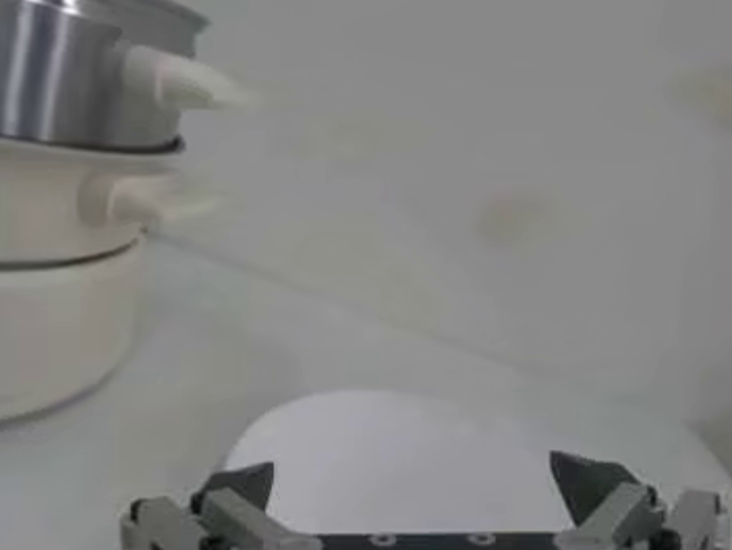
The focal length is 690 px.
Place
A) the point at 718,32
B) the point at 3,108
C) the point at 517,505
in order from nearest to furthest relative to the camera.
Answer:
the point at 3,108 < the point at 517,505 < the point at 718,32

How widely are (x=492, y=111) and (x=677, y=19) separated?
0.188 m

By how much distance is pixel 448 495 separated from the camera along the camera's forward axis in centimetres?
40.7

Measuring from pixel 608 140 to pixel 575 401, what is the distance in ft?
0.850

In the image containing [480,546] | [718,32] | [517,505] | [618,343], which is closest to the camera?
[480,546]

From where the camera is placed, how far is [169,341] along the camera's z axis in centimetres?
51.2

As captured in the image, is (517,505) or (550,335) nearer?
(517,505)

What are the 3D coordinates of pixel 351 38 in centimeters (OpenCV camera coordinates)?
(-1.4, -23.2, 69.0)

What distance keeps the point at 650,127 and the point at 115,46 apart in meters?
0.527

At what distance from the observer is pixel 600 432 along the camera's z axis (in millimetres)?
606

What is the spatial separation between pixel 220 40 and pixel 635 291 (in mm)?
495

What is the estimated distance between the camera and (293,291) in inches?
27.94

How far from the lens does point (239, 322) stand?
0.587 m

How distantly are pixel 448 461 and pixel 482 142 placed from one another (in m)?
0.359

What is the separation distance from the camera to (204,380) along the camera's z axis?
472mm

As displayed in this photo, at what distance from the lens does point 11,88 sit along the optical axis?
27.9 centimetres

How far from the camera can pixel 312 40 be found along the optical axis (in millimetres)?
696

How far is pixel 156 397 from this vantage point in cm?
43.2

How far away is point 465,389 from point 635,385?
0.233 m

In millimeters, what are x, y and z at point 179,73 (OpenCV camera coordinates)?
(-85, -92, 321)

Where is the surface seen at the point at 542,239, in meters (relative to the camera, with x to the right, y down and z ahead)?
(0.181, -0.035, 0.698)

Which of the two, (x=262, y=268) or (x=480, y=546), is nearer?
(x=480, y=546)

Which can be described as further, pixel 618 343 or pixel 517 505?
pixel 618 343
